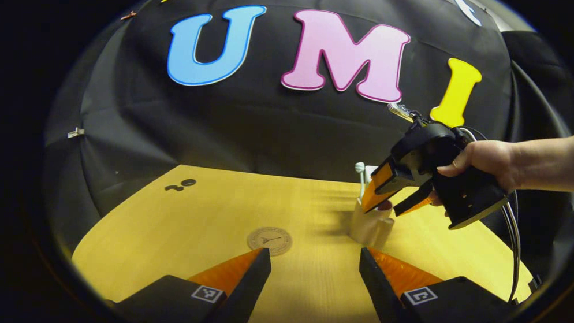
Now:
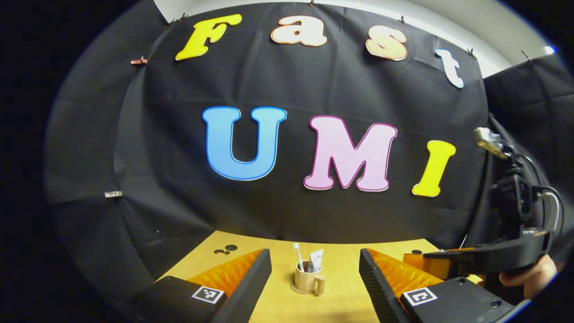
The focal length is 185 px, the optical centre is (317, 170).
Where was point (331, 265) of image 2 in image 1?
[318, 207]
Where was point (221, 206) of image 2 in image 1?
[182, 130]
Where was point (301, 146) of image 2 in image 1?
[283, 43]
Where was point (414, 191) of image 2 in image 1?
[432, 115]
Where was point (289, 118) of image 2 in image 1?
[269, 12]
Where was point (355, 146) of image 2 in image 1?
[355, 42]
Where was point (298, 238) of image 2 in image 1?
[277, 171]
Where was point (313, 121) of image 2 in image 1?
[300, 13]
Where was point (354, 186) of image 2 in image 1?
[354, 90]
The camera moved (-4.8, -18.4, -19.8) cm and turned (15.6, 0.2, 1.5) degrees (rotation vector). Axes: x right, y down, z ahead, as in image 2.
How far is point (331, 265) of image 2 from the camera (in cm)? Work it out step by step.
Match in image 1: (318, 207)
Lens distortion: too large to triangulate
Depth by eye ≈ 62.6 cm
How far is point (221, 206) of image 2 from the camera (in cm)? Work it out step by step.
Match in image 1: (182, 130)
Lens distortion: too large to triangulate
Depth by eye ≈ 71.5 cm
